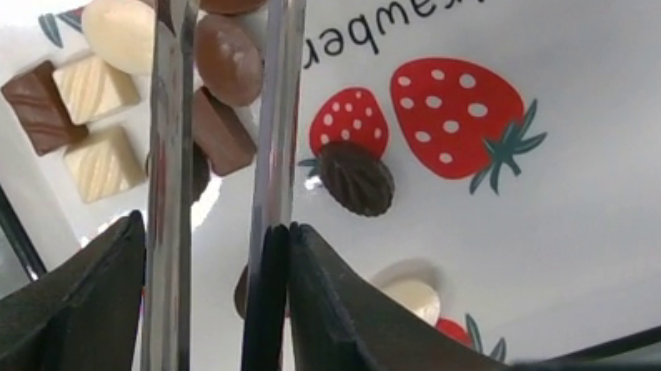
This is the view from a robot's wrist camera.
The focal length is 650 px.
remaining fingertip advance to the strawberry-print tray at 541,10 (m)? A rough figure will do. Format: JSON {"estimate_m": 0.12}
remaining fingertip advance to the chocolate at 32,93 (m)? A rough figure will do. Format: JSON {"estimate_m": 0.10}
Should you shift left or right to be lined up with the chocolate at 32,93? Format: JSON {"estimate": "left"}
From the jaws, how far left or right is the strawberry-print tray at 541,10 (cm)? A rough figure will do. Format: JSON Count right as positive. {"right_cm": 12}
